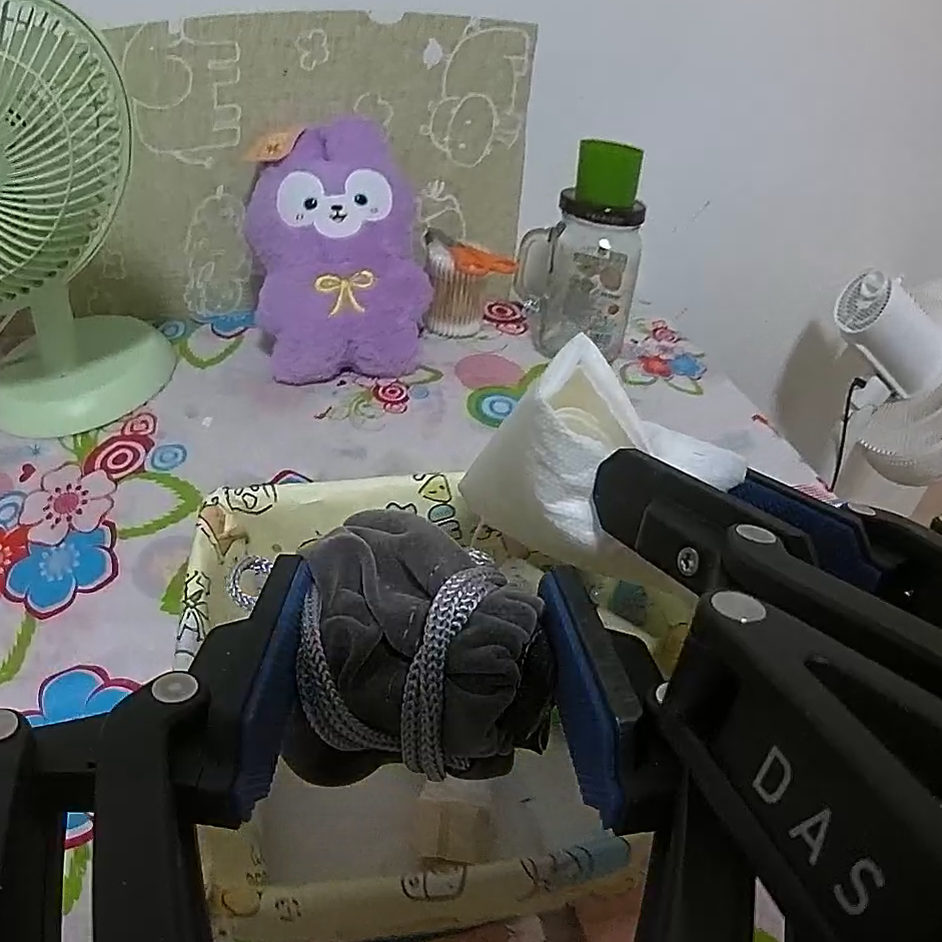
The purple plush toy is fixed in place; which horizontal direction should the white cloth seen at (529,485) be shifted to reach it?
left

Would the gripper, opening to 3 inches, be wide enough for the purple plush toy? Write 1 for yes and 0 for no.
0

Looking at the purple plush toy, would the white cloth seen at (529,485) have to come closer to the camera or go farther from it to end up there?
farther

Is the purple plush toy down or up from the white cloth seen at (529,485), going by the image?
up

